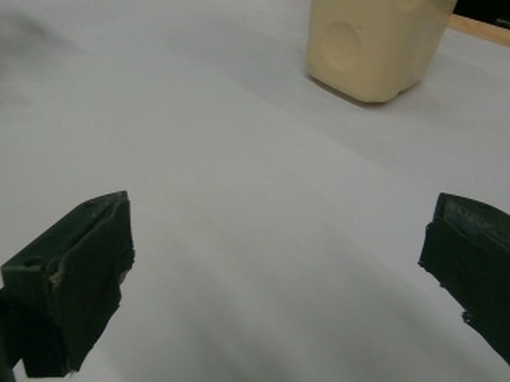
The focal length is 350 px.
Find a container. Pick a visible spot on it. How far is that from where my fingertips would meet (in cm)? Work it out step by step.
Where the fingertips would meet: pixel (270, 210), depth ≈ 11.2 cm
Container: pixel (373, 35), depth ≈ 22.5 cm
Forward = object depth - fingertip depth = 22.5 - 11.2 = 11.3 cm
Right of the fingertips ≈ 7.6 cm
Down from the fingertips ≈ -10.8 cm
Total distance = √(forward² + right² + down²) = √(11.3² + 7.6² + (-10.8)²) = 17.4 cm
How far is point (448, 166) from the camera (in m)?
0.223
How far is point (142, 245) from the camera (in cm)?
18.6
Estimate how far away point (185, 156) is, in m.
0.232
